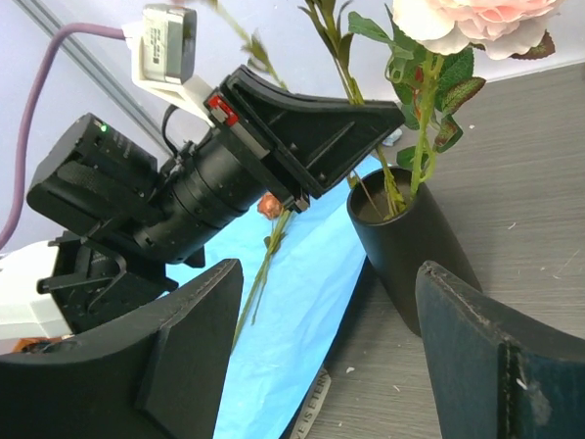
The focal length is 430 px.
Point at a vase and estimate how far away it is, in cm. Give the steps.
Pixel: (407, 239)
Edge pixels: (373, 266), (448, 224)
Size in pixels = sqrt((448 - 373)^2 + (266 - 224)^2) = 86 px
Real size ≈ 7.9 cm
Depth = focal length * real size / size in pixels = 430 * 7.9 / 86 = 39.5 cm
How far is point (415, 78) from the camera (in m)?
0.263
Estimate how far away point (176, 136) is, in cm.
110.5
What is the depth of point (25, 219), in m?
0.824
